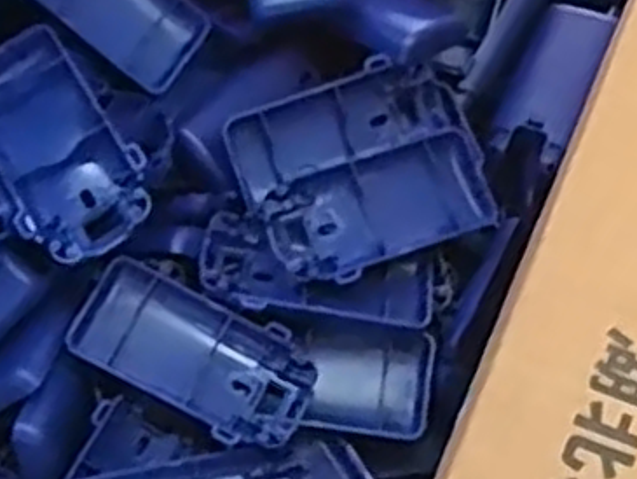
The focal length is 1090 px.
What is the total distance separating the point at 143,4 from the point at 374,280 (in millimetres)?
155

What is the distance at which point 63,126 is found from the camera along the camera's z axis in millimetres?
429

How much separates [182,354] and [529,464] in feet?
0.644

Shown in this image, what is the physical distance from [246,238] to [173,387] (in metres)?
0.070

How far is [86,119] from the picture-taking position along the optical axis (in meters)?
0.428

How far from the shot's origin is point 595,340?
0.941 feet

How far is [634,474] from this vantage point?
27.5 centimetres

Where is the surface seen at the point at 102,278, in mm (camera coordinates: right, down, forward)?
(-86, 16, 438)

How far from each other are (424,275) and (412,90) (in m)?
0.083

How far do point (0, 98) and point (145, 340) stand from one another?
0.110 m

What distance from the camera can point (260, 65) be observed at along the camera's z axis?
19.71 inches

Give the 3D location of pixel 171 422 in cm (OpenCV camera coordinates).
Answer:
(-6.1, 7.7, 45.4)

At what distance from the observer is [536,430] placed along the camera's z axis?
28.2 centimetres

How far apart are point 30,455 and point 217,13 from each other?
20.3 centimetres

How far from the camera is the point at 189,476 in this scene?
1.407ft

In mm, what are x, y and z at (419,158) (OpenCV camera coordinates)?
(44, -34, 472)

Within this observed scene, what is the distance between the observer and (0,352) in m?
0.433

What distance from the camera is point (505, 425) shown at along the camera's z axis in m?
0.284
